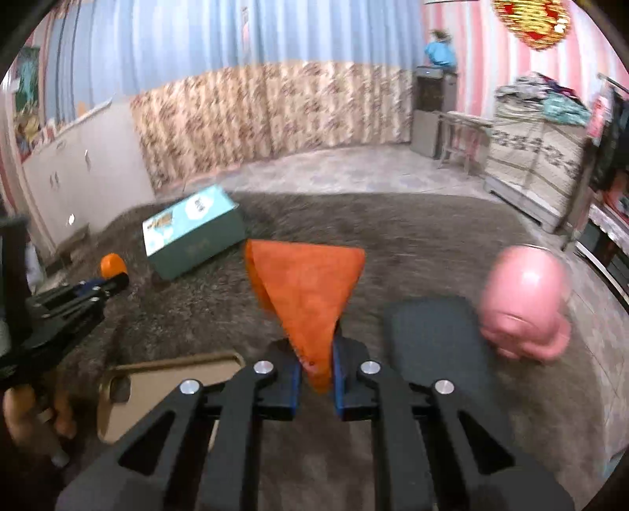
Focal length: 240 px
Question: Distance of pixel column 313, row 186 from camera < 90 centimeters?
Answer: no

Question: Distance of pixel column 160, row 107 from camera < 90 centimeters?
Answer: no

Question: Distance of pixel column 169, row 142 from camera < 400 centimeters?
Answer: yes

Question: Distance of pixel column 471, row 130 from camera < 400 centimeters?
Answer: yes

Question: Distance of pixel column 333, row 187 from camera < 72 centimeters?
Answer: no

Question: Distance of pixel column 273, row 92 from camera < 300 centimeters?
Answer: yes

